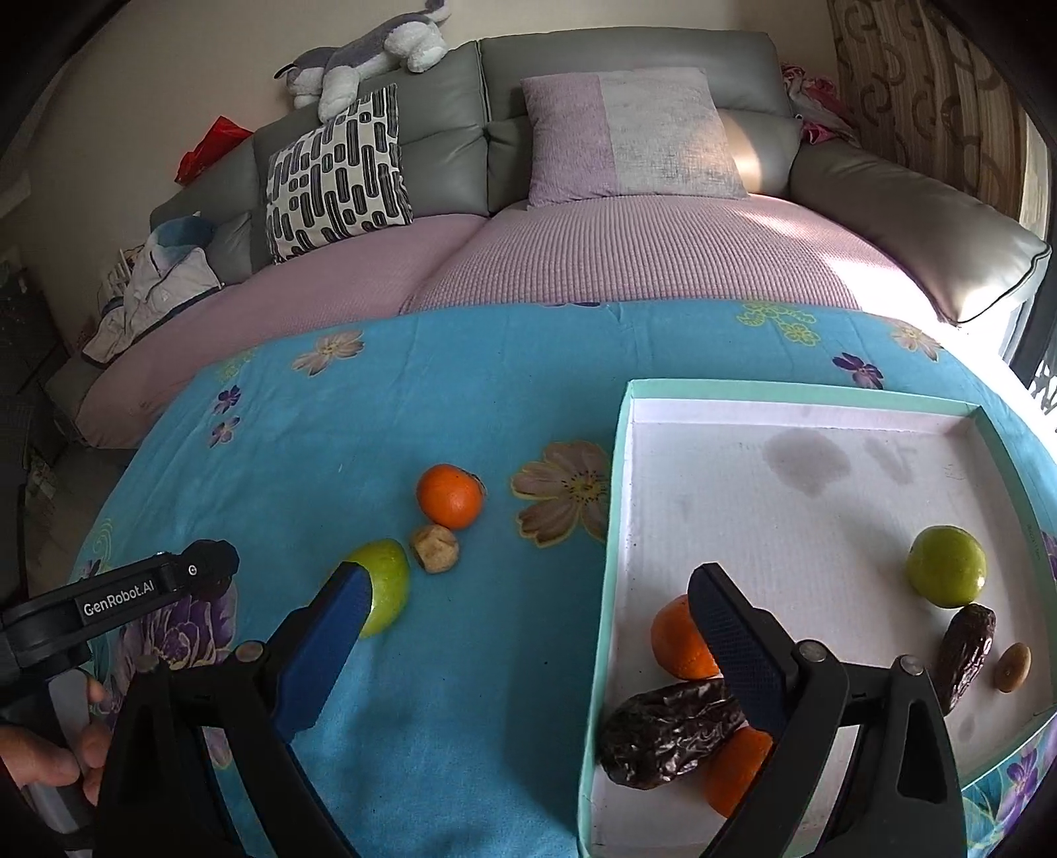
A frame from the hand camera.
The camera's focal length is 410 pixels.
Prompt: right or left: where does the small brown fruit near column 435, row 546 have to go to get to the orange near column 680, row 651?
Response: right

Prompt: Quick check: is the small brown fruit near column 435, row 546 more than 10 millimetres wide? Write 1 for yes and 0 for no.
Response: 1

Prompt: Vertically in the frame, which direction is the tray near column 809, row 490 from the orange near column 680, row 651: down or up?
Response: up

Prompt: How far should the tray near column 809, row 490 move left/right, up/down and forward/back, in the camera's frame, to reach where the small brown fruit near column 435, row 546 is? (in mm)
Response: left by 198 millimetres, down by 25 millimetres and forward by 6 millimetres

